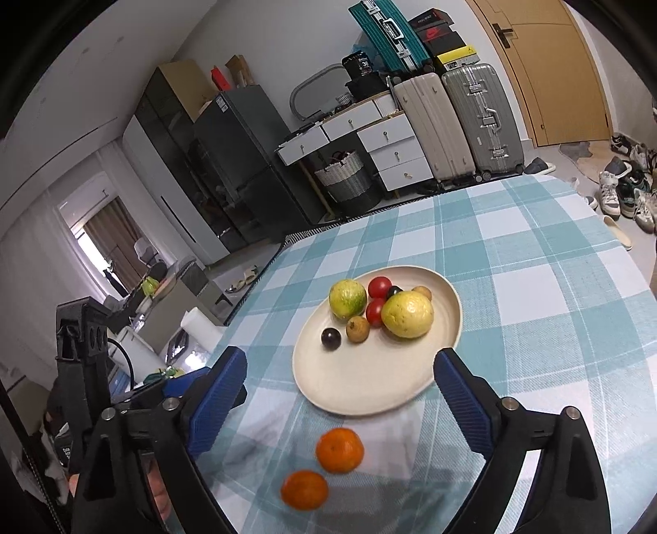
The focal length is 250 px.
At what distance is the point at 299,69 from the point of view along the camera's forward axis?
167.4cm

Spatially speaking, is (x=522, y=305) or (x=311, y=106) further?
(x=311, y=106)

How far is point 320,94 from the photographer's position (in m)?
1.80

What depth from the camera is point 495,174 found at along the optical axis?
57.78 inches

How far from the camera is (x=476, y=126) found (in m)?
1.29

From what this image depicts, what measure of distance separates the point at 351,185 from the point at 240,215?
1.46m

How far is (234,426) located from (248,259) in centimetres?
252.7

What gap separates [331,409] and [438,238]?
0.32 metres

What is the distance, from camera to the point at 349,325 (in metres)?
0.30

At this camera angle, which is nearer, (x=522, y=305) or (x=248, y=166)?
(x=522, y=305)

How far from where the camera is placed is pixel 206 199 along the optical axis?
266.8 centimetres

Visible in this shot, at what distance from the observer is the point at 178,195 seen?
267.7cm

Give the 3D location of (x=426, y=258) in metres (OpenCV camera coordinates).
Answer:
(0.135, -0.042, 0.383)

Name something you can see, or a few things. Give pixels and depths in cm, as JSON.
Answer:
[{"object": "cream plate", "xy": [353, 382], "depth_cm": 26.5}]

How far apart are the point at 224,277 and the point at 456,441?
9.438 ft

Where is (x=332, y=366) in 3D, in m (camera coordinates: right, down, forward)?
(-0.010, 0.100, 0.298)

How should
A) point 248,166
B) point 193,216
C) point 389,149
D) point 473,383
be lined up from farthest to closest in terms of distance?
1. point 193,216
2. point 248,166
3. point 389,149
4. point 473,383

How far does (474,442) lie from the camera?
0.07 metres
